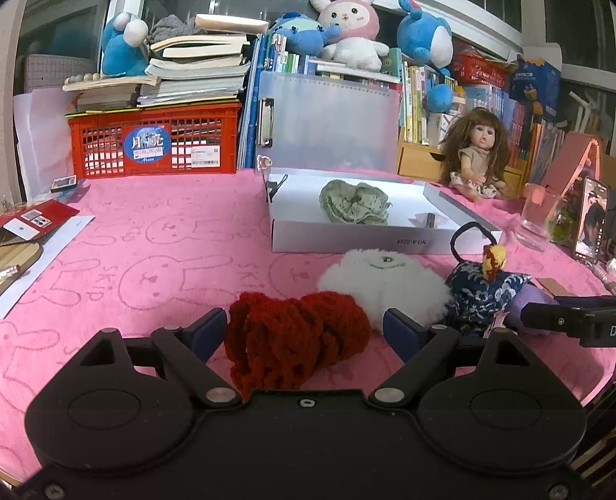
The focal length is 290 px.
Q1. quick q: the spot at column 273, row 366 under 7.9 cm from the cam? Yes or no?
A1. No.

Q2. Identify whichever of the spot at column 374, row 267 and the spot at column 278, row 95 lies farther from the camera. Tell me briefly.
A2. The more distant is the spot at column 278, row 95.

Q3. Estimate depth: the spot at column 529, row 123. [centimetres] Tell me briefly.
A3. Maybe 68.3 cm.

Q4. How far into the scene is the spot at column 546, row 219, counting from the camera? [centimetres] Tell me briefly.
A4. I'd say 41.2 cm.

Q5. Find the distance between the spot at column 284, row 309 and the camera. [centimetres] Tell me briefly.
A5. 14.0 cm, roughly.

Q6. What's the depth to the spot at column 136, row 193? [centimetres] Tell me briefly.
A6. Roughly 41.4 cm.

